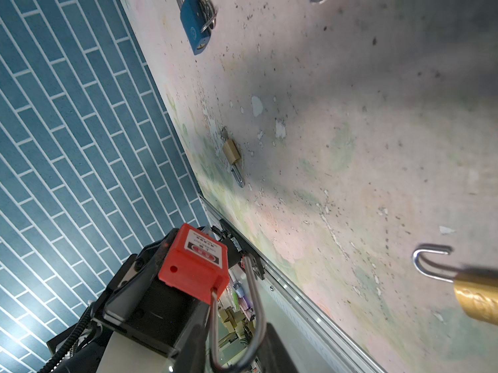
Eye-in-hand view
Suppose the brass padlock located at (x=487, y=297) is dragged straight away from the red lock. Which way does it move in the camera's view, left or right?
Right.
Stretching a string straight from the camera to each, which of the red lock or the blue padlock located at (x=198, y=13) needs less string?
The red lock.
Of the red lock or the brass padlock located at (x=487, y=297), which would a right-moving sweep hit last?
The brass padlock.
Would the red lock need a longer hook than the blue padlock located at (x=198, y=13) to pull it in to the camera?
No.
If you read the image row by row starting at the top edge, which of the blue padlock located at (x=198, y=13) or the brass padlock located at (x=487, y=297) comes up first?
The blue padlock.
